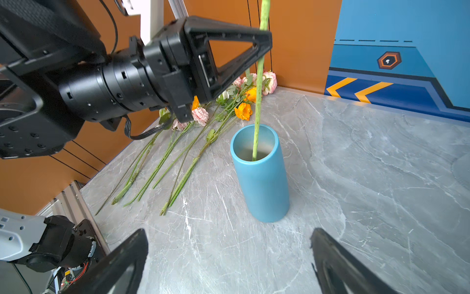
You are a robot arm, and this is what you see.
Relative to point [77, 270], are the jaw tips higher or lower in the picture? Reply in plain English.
In the picture, the jaw tips appear higher than point [77, 270].
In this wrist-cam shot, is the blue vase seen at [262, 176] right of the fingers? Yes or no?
yes
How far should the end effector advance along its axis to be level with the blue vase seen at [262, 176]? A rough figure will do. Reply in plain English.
Counting only the direction the gripper points, the blue vase seen at [262, 176] is ahead of the jaw tips by 5 inches.
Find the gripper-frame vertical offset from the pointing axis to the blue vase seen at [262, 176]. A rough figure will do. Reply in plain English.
The TCP, moving up or down in the tool frame to center on the blue vase seen at [262, 176], needs to go 2 inches down.
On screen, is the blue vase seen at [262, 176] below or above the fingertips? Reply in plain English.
The blue vase seen at [262, 176] appears above the fingertips in the photo.
